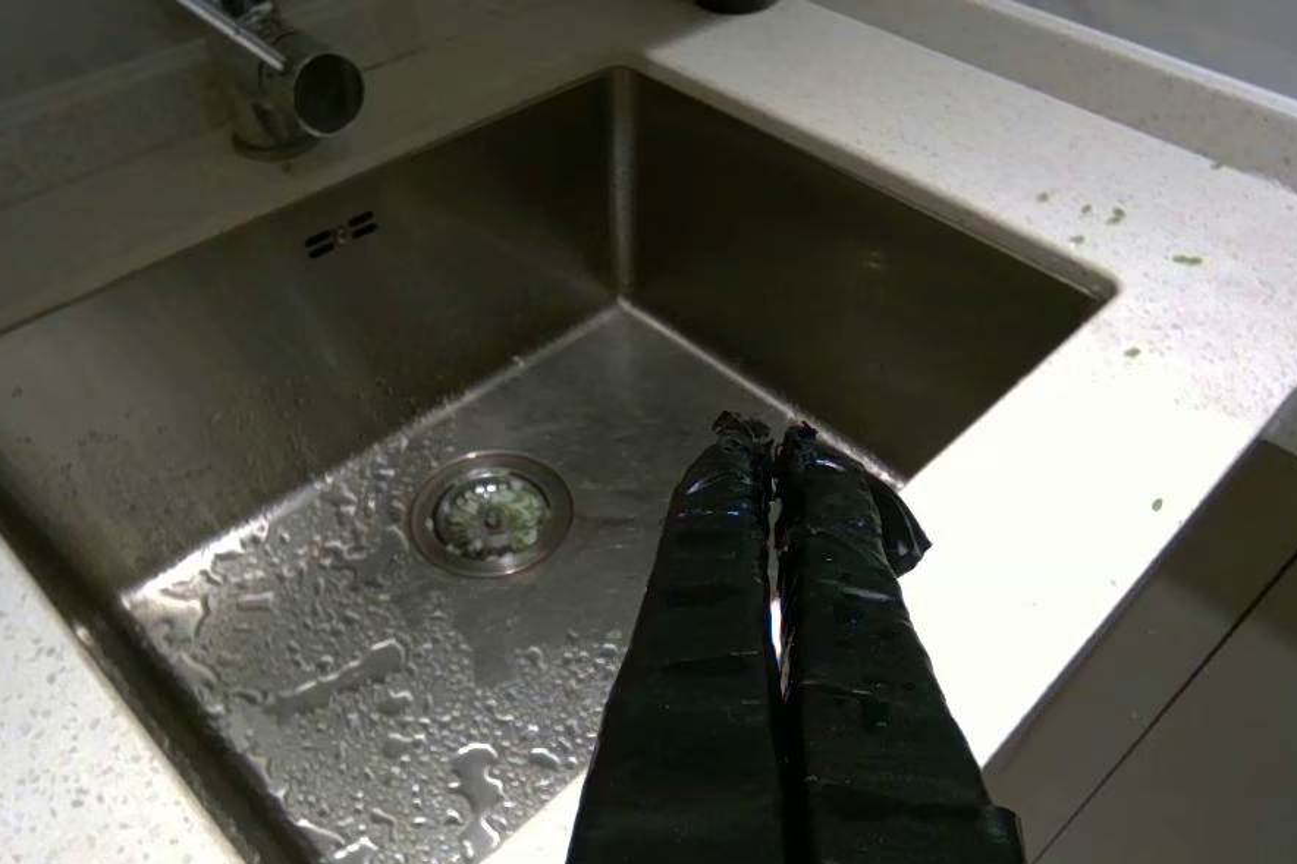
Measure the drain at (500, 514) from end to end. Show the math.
Real size ~ 11.4 cm
Opposite edges: (410, 514), (571, 514)
Apparent size = 571 - 410 = 161 px
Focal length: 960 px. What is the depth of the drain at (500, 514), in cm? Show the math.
Distance = focal length * real size / apparent size = 960 * 11.4 / 161 = 68.0 cm
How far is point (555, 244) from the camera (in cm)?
73.0
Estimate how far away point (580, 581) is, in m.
0.646
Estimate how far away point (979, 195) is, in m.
0.566
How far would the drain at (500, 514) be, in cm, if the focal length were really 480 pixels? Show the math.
Distance = focal length * real size / apparent size = 480 * 11.4 / 161 = 34.0 cm
